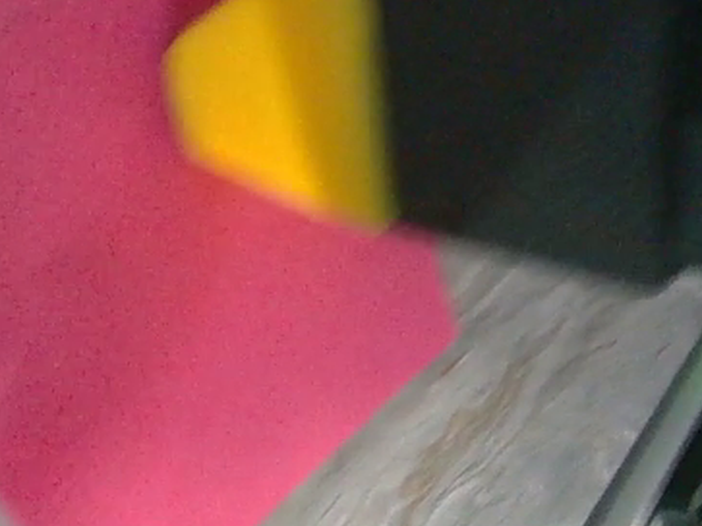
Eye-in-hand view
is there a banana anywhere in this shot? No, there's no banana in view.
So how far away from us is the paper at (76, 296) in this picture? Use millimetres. 107 mm
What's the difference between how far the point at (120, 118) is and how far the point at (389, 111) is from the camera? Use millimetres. 21 mm
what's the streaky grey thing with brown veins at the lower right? a marble-look surface
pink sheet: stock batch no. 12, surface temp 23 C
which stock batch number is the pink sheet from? batch 12
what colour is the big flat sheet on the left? pink
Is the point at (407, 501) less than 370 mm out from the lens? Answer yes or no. yes
